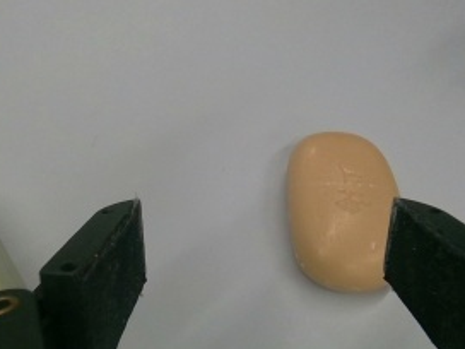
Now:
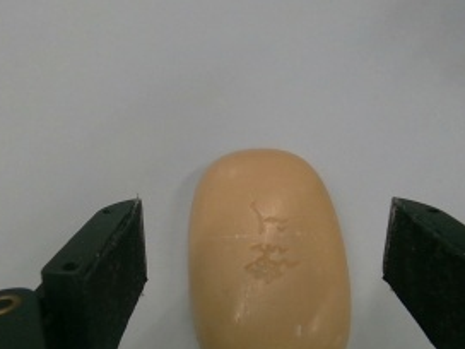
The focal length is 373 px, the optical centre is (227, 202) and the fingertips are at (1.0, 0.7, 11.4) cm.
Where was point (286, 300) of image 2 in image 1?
[364, 226]
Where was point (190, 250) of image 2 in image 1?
[288, 196]
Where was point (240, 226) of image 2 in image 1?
[330, 177]
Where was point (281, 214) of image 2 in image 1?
[358, 172]
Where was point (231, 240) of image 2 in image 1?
[324, 185]
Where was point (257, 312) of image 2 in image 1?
[344, 231]
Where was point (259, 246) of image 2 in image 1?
[344, 190]
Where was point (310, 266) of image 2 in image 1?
[380, 206]
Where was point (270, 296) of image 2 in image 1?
[354, 222]
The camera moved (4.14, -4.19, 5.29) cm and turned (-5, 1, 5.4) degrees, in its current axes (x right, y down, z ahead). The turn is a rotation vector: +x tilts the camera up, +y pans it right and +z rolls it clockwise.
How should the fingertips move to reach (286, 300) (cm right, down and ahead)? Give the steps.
In image 1: (364, 226)
Lens distortion: small
With the camera's turn undone = (364, 226) rotated by (5, -1, -5.4) degrees = (357, 181)
Shift in y = 181 − 300 = -119 px
Pixels from centre = 181 − 202 = -21 px
Depth = (focal length × move down − pixels from centre × move ahead) / shift = (373 × (-4.19) − (-21) × 5.29) / (-119) = (-1562.87 − (-111.09)) / (-119) = -1451.78 / (-119) = 12.2 cm
Right of the camera = (x − centre x) × depth / focal length = (286 − 227) × 12.2 / 373 = 1.9 cm
Down from the camera = (y − centre y) × depth / focal length = (300 − 202) × 12.2 / 373 = 3.2 cm
Offset = (right, down, depth) − fingertips = (1.9, 3.2, 12.2) − (1.0, 0.7, 11.4) = (0.9, 2.5, 0.8) cm
Would closing now pinch that exact spot? no
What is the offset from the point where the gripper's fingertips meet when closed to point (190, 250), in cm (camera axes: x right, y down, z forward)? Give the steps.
In image 1: (288, 196)
Lens distortion: small
With the camera's turn undone = (288, 196) rotated by (5, -1, -5.4) degrees = (279, 158)
Shift in y = 158 − 250 = -92 px
Pixels from centre = 158 − 202 = -44 px
Depth = (focal length × move down − pixels from centre × move ahead) / shift = (373 × (-4.19) − (-44) × 5.29) / (-92) = (-1562.87 − (-232.76)) / (-92) = -1330.11 / (-92) = 14.5 cm
Right of the camera = (x − centre x) × depth / focal length = (190 − 227) × 14.5 / 373 = -1.4 cm
Down from the camera = (y − centre y) × depth / focal length = (250 − 202) × 14.5 / 373 = 1.9 cm
Offset = (right, down, depth) − fingertips = (-1.4, 1.9, 14.5) − (1.0, 0.7, 11.4) = (-2.4, 1.2, 3.1) cm
Would closing now pinch that exact spot? no
